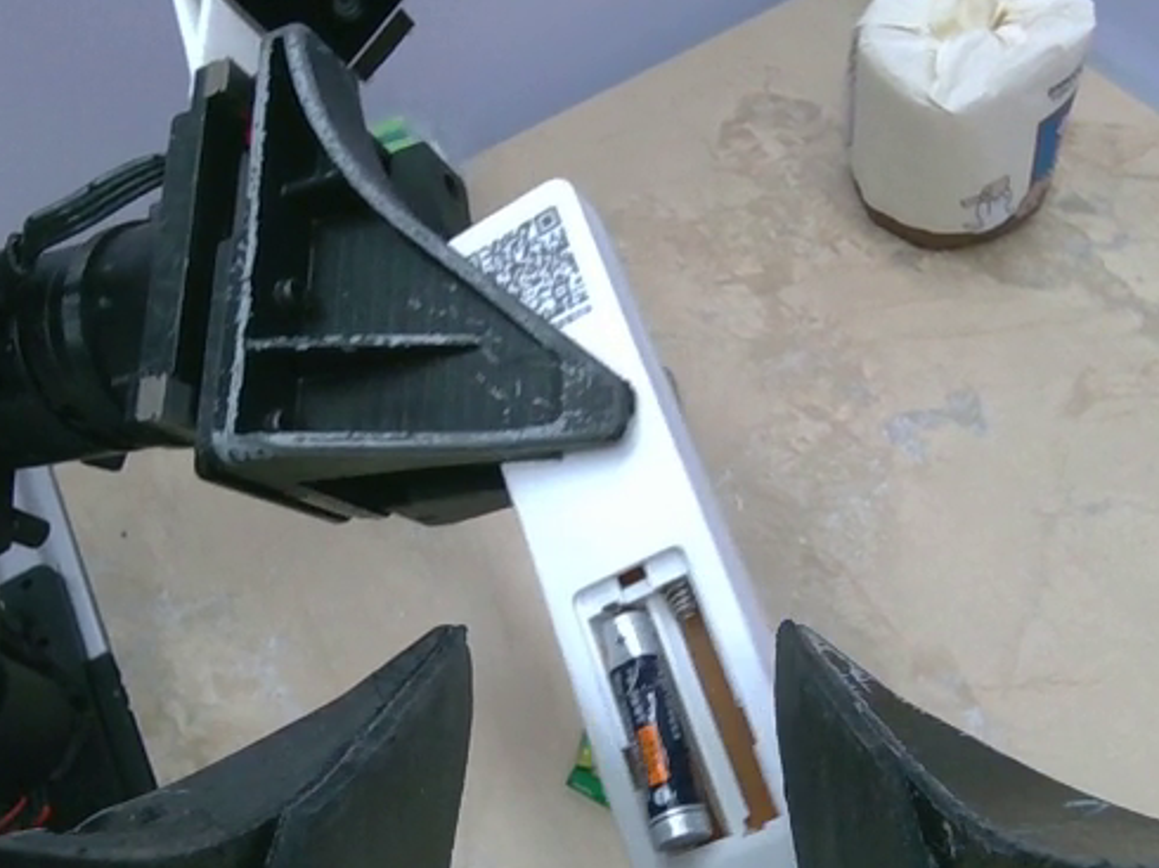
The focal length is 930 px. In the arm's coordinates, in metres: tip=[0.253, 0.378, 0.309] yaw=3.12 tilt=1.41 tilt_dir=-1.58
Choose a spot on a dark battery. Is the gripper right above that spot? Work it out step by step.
Dark battery: at (639, 672)
Where the gripper would land: (632, 685)
Gap right in the image ≈ 0.002 m
Gap up in the image ≈ 0.002 m
Image right, in the arm's axes = (cos(yaw), sin(yaw)) = (cos(3.12), sin(3.12)) = (-1.000, 0.022)
Image up, in the arm's axes = (-sin(yaw), cos(yaw)) = (-0.022, -1.000)
Move = gap right * image right + gap up * image up = 0.002 * (-1.000, 0.022) + 0.002 * (-0.022, -1.000) = (-0.002, -0.002) m
Goal = tip + move = (0.253, 0.378) + (-0.002, -0.002) = (0.251, 0.376) m
Distance to move = sqrt((-0.002)^2 + (-0.002)^2) = 0.003 m
Lined up (within 0.02 m)? 0.003 < 0.02, so yes
